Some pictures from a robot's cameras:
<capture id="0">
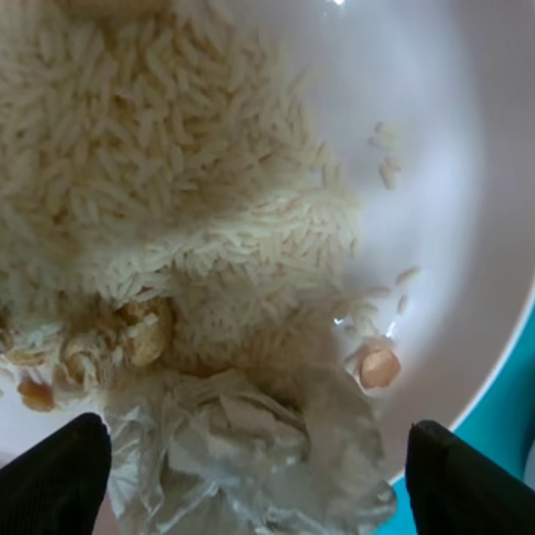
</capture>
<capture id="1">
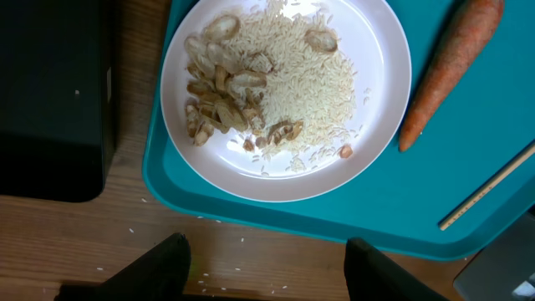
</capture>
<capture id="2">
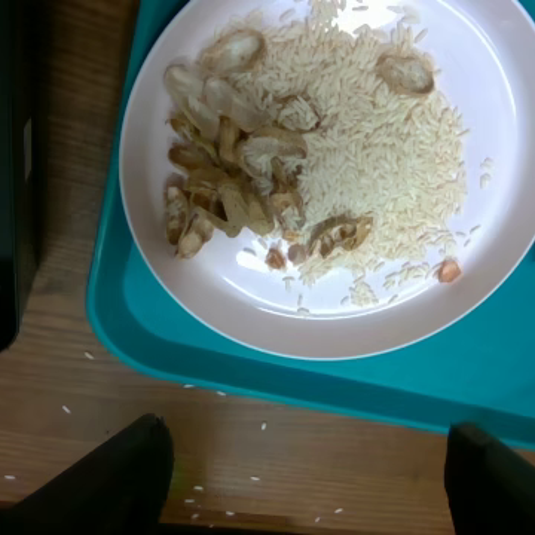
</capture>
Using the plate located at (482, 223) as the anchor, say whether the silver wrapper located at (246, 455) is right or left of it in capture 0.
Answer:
left
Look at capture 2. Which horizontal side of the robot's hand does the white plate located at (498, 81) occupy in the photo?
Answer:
right
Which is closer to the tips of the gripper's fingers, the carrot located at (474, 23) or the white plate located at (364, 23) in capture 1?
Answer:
the white plate
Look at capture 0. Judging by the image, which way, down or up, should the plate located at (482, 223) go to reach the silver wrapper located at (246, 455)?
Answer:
down
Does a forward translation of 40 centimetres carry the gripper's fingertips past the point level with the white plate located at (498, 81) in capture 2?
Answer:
yes
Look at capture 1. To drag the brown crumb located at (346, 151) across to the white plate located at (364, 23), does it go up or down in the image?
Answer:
up
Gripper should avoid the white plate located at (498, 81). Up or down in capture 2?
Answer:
down
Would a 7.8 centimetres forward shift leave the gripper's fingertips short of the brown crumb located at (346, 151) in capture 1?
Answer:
yes
